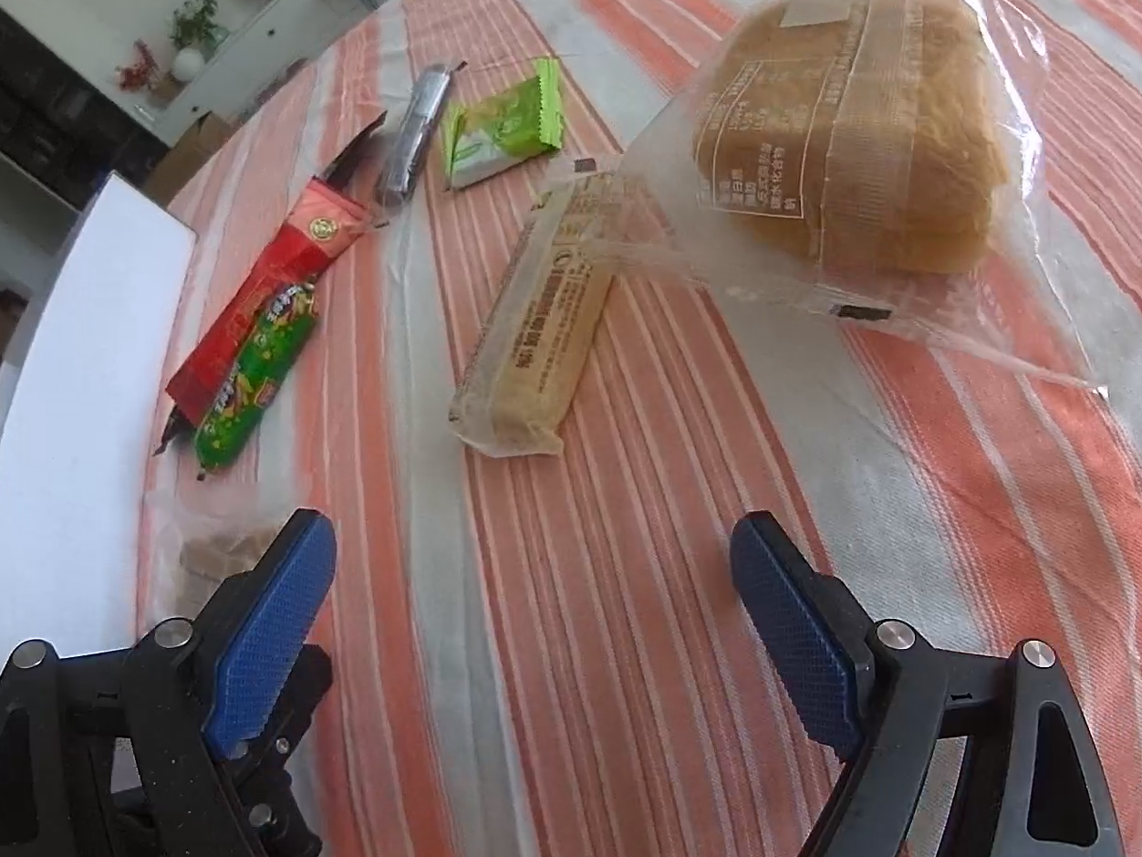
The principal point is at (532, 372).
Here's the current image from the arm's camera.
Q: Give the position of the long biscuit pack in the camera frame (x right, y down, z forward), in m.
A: (0.005, -0.010, 0.154)
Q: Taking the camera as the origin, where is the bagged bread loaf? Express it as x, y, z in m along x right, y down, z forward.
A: (0.060, -0.041, 0.084)
